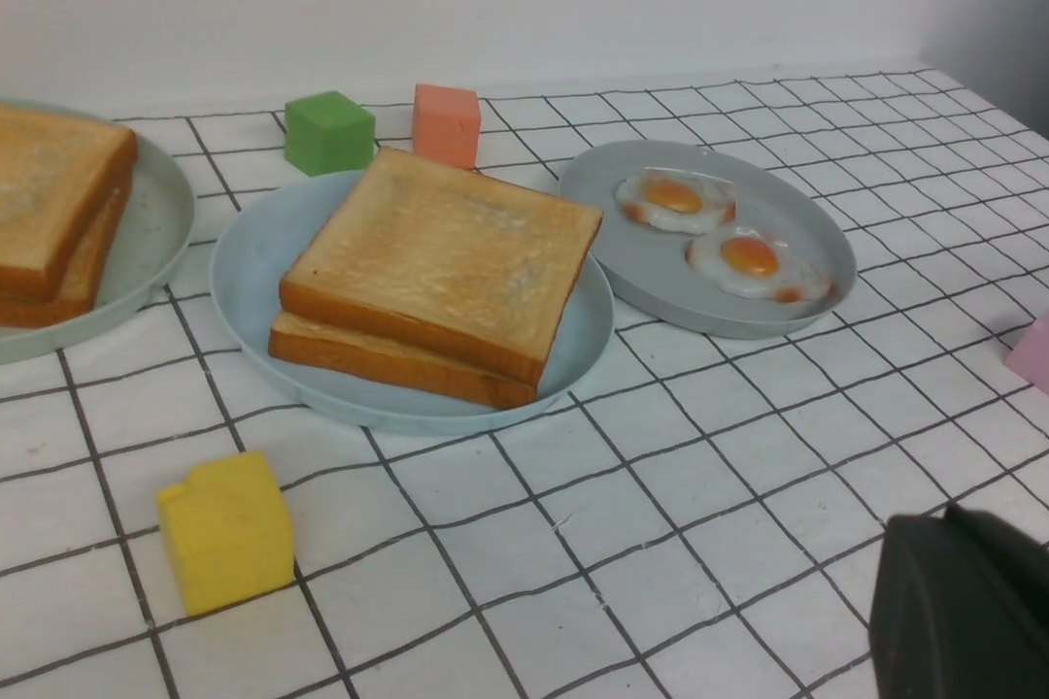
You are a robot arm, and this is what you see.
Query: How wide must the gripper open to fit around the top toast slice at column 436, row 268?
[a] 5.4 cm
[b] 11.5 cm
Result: [b]
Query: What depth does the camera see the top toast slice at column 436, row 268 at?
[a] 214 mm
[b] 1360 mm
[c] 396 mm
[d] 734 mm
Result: [c]
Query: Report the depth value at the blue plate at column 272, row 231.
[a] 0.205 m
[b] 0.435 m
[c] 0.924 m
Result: [b]
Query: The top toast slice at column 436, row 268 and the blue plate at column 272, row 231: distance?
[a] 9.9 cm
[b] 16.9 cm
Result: [a]
